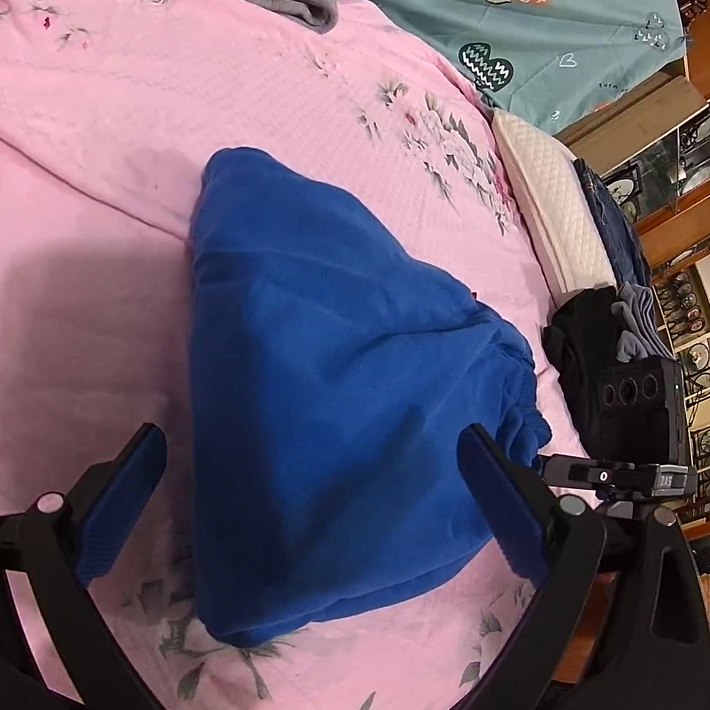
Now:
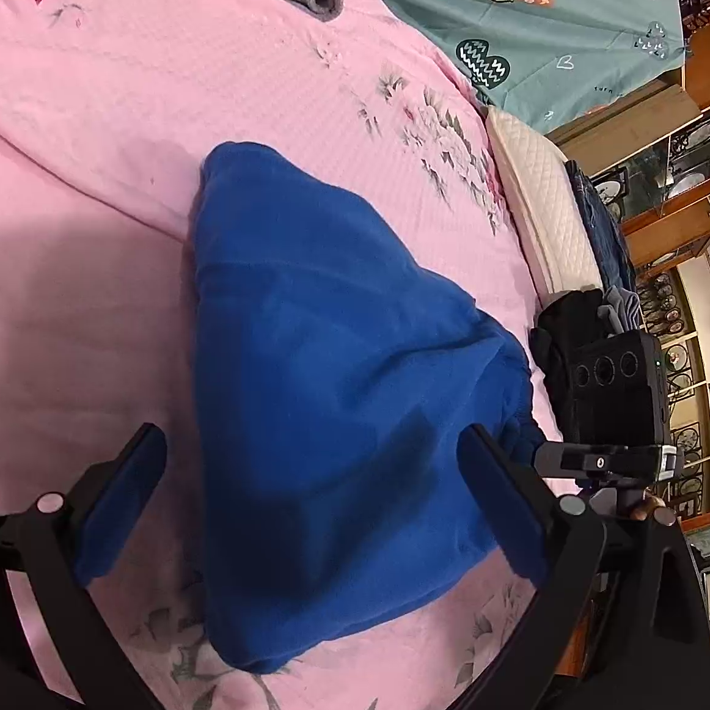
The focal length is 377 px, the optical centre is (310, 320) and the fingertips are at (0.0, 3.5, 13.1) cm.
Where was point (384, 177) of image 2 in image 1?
[385, 179]
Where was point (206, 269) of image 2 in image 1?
[201, 262]
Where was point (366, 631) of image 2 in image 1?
[361, 617]
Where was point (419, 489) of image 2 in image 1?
[410, 470]
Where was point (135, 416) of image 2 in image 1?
[138, 396]
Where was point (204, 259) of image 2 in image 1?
[199, 253]
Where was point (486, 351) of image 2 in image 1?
[478, 335]
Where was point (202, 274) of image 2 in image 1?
[197, 266]
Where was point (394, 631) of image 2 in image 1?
[394, 623]
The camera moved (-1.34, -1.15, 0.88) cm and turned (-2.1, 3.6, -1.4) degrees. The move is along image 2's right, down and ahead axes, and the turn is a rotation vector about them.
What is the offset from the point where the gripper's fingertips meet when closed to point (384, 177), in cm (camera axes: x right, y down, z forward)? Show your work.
Match in image 1: (385, 179)
Lens distortion: small
With the camera's turn undone = (385, 179) rotated by (2.1, -3.6, 1.4) degrees = (365, 166)
Parallax in x = 365 − 384 = -19 px
Pixels from centre = 365 − 310 = 55 px
Depth = (focal length × move right − pixels from centre × move ahead) ÷ parallax = (377 × (-1.34) − 55 × 0.88) ÷ (-19) = (-505.18 − 48.4) ÷ (-19) = -553.58 ÷ (-19) = 29.1 cm
Right of the camera ≈ 6.2 cm
Down from the camera ≈ -11.8 cm
From the fingertips = (right, down, depth) − fingertips = (6.2, -11.8, 29.1) − (0.0, 3.5, 13.1) = (6.2, -15.3, 16.0) cm
Between the fingers? no
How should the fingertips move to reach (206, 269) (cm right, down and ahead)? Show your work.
Match in image 1: (201, 262)
Lens distortion: small
With the camera's turn undone = (201, 262) rotated by (2.1, -3.6, 1.4) degrees = (176, 243)
Parallax in x = 176 − 206 = -30 px
Pixels from centre = 176 − 310 = -134 px
Depth = (focal length × move right − pixels from centre × move ahead) ÷ parallax = (377 × (-1.34) − (-134) × 0.88) ÷ (-30) = (-505.18 − (-117.92)) ÷ (-30) = -387.26 ÷ (-30) = 12.9 cm
Right of the camera ≈ -3.7 cm
Down from the camera ≈ -1.8 cm
From the fingertips = (right, down, depth) − fingertips = (-3.7, -1.8, 12.9) − (0.0, 3.5, 13.1) = (-3.7, -5.3, -0.2) cm
Between the fingers? no
